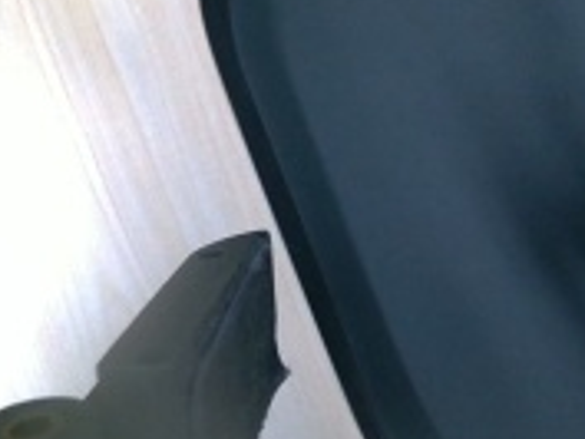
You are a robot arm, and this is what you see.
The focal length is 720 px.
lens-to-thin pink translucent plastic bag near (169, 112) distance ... not found
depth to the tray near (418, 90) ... 10.5 inches
